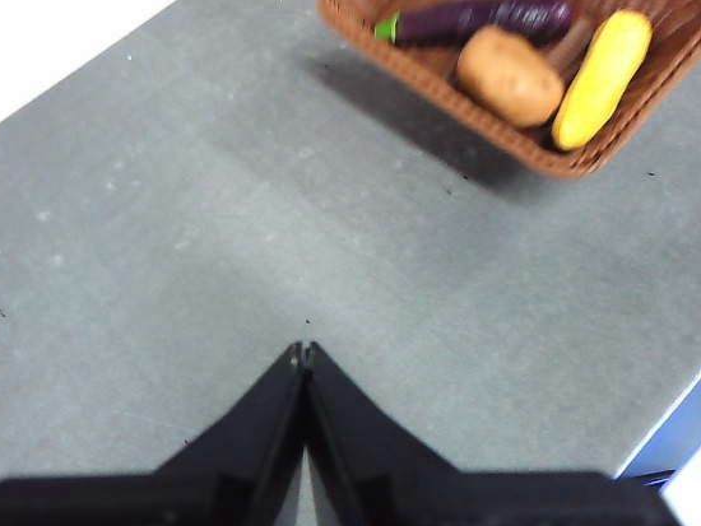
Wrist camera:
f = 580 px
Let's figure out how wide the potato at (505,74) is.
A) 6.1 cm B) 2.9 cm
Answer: A)
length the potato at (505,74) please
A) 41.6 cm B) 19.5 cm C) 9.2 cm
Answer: C)
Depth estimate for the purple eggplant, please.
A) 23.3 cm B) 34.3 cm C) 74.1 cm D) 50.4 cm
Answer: D)
